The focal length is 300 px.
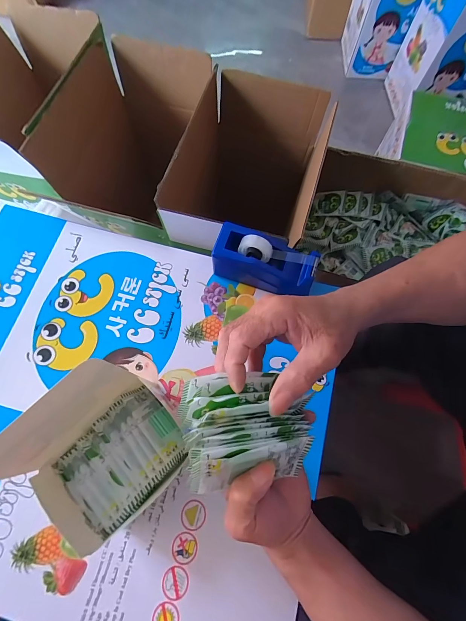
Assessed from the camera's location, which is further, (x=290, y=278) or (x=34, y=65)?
(x=34, y=65)

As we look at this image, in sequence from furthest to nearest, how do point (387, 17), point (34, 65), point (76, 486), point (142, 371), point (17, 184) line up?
point (387, 17)
point (34, 65)
point (17, 184)
point (142, 371)
point (76, 486)

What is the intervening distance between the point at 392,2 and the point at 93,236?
1692 millimetres

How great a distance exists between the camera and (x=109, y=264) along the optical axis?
0.48m

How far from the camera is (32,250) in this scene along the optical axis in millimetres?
487

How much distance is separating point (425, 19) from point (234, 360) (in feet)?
5.44

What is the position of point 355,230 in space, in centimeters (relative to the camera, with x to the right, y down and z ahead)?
(29.1, -19.0, 71.0)

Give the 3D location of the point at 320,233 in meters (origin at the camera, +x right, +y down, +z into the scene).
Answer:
(0.216, -0.191, 0.740)

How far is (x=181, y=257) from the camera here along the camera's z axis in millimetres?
484

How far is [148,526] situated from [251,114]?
737mm

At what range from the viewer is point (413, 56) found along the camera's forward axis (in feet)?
4.07

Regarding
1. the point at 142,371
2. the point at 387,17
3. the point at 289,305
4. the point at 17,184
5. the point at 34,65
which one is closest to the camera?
the point at 289,305

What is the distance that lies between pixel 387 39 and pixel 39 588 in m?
2.13

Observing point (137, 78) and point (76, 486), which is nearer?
point (76, 486)

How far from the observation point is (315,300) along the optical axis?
0.27 metres

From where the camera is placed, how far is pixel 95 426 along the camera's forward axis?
0.36m

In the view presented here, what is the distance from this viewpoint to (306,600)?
270 mm

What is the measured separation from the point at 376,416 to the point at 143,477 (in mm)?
733

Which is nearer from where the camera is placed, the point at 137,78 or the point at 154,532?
the point at 154,532

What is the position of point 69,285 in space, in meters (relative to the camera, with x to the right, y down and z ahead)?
(-0.257, -0.040, 0.468)

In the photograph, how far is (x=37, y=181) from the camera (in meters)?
0.59

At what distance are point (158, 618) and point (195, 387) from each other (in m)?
0.31

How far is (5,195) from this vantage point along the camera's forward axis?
26.82 inches
